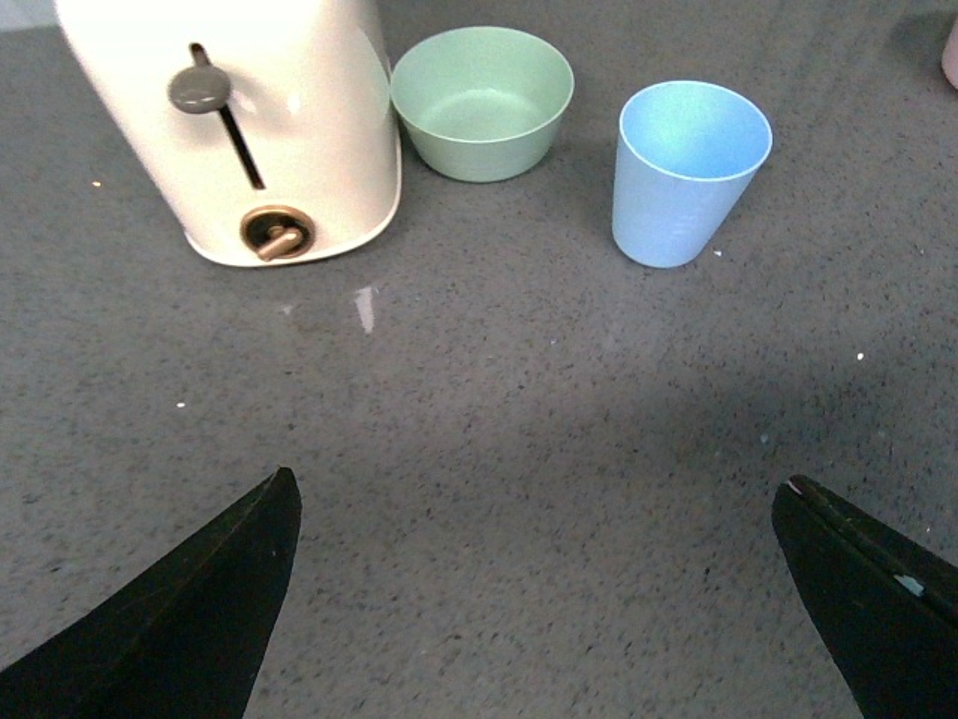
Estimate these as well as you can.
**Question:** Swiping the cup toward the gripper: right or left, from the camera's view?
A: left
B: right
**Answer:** A: left

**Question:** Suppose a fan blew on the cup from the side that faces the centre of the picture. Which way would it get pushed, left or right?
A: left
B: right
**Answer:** B: right

